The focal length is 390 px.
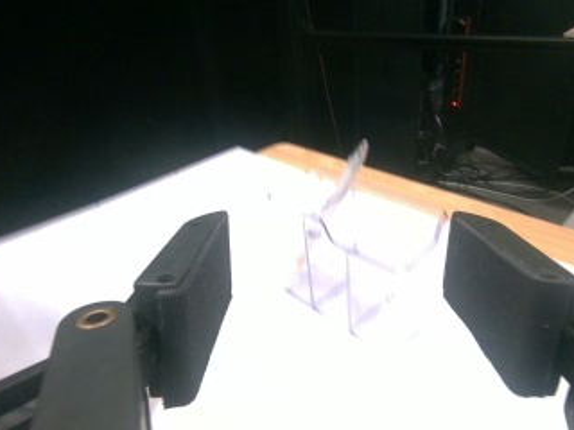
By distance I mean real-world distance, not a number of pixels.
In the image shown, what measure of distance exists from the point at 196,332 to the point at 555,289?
0.209 ft

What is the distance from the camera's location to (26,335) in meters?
0.346

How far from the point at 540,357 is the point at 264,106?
145.0cm

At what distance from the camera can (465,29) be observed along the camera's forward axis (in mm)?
1775

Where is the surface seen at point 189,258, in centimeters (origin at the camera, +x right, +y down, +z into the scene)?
(-1.9, 0.8, 7.5)

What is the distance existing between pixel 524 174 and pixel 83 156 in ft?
6.270

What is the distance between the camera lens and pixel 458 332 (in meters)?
0.303

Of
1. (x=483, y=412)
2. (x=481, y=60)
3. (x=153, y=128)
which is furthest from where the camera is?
(x=481, y=60)

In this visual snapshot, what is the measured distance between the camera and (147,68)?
43.99 inches

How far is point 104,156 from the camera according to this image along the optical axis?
1090 mm

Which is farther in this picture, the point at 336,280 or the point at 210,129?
the point at 210,129

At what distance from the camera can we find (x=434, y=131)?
1842 millimetres

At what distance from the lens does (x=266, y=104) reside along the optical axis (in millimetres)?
1456

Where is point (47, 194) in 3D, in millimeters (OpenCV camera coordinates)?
(-613, -53, 1010)

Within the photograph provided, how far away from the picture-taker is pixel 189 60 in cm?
120.3

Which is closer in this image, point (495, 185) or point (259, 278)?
point (259, 278)

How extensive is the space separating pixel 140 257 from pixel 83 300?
0.074 metres

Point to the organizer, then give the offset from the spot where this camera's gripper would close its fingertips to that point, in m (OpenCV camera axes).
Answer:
(366, 269), offset (0.042, 0.030, 0.149)
